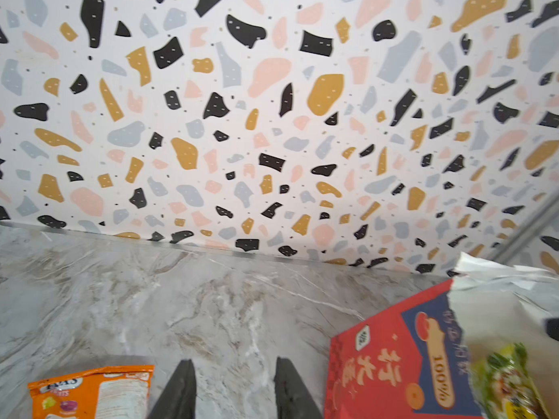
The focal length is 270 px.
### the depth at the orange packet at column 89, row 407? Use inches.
10.2

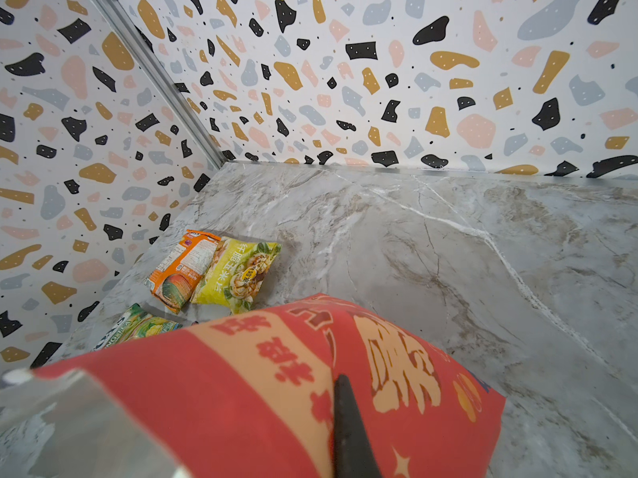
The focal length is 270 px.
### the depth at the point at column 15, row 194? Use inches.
21.2

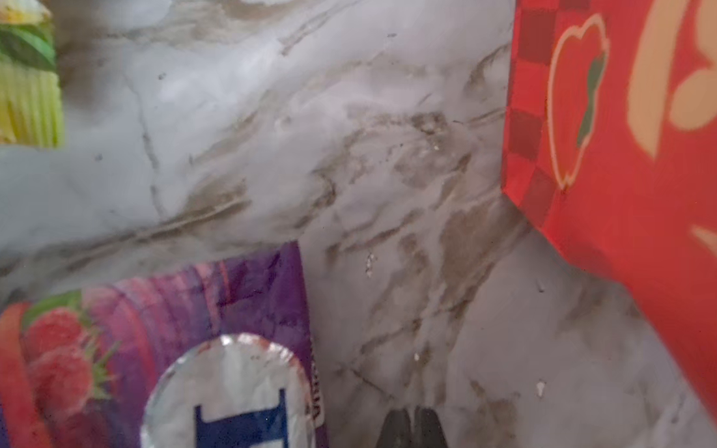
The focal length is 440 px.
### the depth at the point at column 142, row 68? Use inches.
5.7

